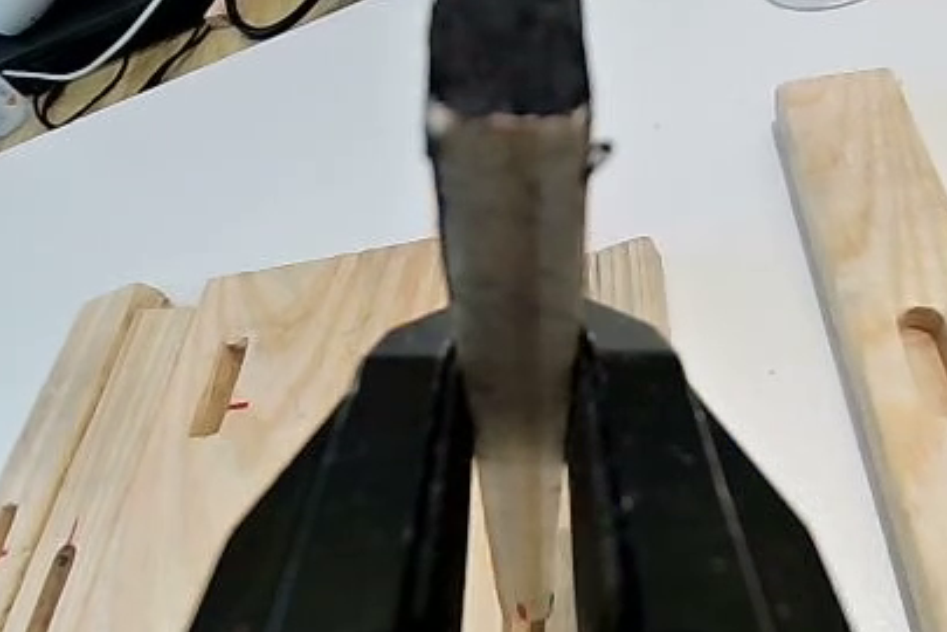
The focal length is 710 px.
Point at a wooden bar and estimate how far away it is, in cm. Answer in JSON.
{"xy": [506, 141], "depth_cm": 5.4}
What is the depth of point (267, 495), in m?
0.066
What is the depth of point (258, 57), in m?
0.426
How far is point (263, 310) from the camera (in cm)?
26.2
